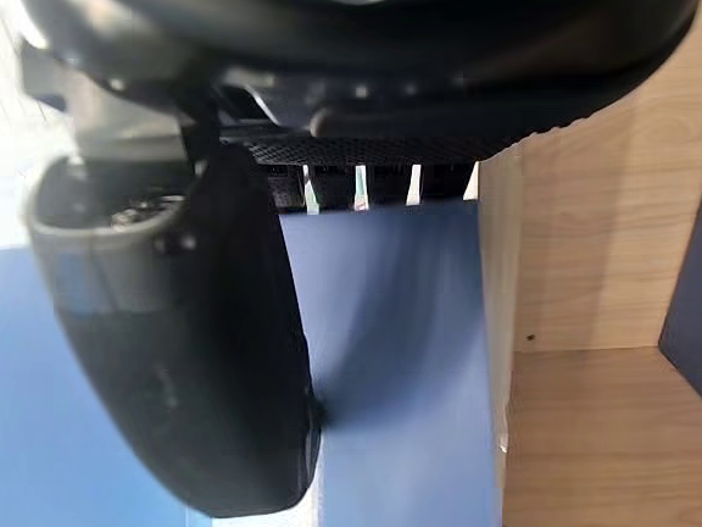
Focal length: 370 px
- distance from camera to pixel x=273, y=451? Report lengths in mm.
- 70 mm
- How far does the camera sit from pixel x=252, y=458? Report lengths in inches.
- 2.7 in
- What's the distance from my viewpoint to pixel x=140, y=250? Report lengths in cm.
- 4.3 cm
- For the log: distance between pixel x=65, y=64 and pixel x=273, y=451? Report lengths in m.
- 0.068 m
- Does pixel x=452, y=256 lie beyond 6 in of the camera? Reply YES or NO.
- NO
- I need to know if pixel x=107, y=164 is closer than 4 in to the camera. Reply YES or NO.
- YES
